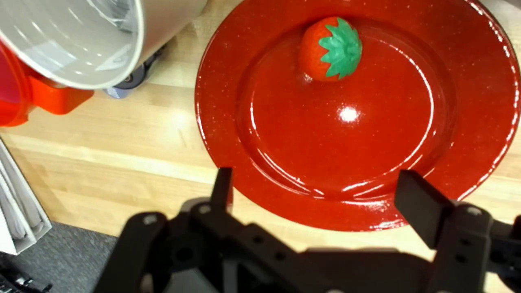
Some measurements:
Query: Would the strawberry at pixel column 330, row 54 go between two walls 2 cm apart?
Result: No
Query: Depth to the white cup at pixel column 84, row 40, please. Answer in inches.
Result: The white cup at pixel column 84, row 40 sits about 7.6 in away.
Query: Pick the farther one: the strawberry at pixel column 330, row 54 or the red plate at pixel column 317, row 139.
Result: The red plate sits farther back.
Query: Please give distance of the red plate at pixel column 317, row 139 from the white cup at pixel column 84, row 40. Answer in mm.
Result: Around 199 mm, point to point.
